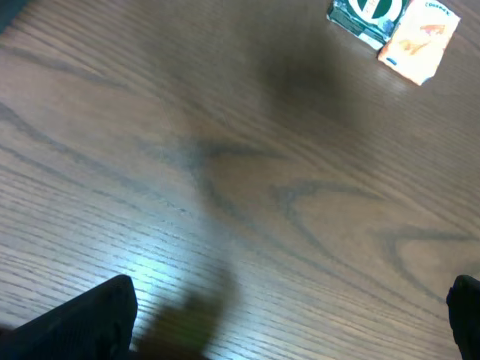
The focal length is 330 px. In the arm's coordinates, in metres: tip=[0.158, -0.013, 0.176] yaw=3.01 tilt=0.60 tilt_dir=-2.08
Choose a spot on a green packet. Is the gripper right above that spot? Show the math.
Green packet: at (368, 18)
Spot straight below the gripper: (233, 240)
Gap right in the image ~ 0.113 m
Gap up in the image ~ 0.199 m
Image right, in the arm's axes = (cos(yaw), sin(yaw)) = (cos(3.01), sin(3.01)) = (-0.991, 0.131)
Image up, in the arm's axes = (-sin(yaw), cos(yaw)) = (-0.131, -0.991)
Move = gap right * image right + gap up * image up = 0.113 * (-0.991, 0.131) + 0.199 * (-0.131, -0.991) = (-0.138, -0.182) m
Goal = tip + move = (0.158, -0.013) + (-0.138, -0.182) = (0.020, -0.195) m
Length of the move = sqrt((-0.138)**2 + (-0.182)**2) = 0.228 m
Lined up (within 0.02 m)? 0.228 >= 0.02, so no
